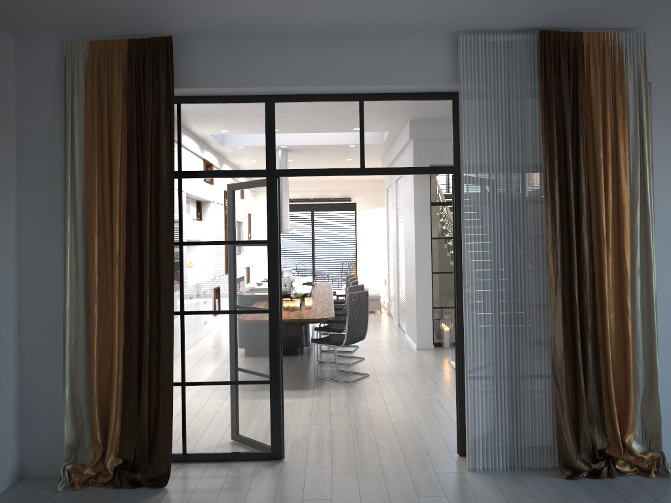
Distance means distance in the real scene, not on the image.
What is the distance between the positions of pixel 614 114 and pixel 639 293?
126cm

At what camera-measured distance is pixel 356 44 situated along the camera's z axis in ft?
13.5

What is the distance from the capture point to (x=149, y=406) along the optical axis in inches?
154

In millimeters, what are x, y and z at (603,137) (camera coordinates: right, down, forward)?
(1866, -687, 4050)

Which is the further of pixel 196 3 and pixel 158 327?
pixel 158 327

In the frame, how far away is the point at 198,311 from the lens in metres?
4.29

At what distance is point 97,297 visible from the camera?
3.96 m

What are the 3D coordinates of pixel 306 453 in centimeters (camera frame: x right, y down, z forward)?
(-22, 165, 441)

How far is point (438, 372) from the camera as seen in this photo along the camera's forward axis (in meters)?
6.98

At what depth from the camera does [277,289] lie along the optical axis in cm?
429

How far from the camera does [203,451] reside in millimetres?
4288

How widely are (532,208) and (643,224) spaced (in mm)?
779

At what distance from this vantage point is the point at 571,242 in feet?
12.9

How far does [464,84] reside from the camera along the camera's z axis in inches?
161

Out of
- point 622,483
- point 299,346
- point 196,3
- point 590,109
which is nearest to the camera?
point 196,3

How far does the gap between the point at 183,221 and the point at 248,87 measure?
42.7 inches

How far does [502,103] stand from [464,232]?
3.10ft

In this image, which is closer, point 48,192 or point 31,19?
point 31,19

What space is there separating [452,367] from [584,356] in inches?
133

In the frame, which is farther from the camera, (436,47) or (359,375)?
(359,375)

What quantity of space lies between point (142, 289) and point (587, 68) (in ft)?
11.3

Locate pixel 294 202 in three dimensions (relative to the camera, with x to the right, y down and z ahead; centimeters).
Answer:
(-119, -99, 1682)

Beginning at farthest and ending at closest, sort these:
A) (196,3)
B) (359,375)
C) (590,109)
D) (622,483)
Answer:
(359,375) → (590,109) → (622,483) → (196,3)
